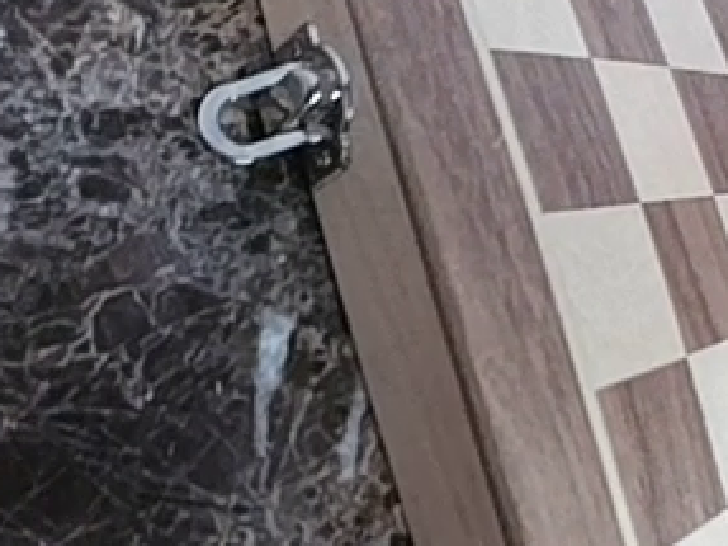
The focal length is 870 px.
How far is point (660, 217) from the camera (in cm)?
16.6
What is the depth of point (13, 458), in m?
0.105
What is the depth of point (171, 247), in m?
0.127
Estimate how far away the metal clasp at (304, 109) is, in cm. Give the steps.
Actual span ≈ 2.3 cm
Endpoints: (230, 160), (348, 80)
Apparent span = √((348 − 230)² + (160 − 80)²) = 143 px
Depth = focal length × actual span / apparent span = 870 × 2.3 / 143 = 14.0 cm
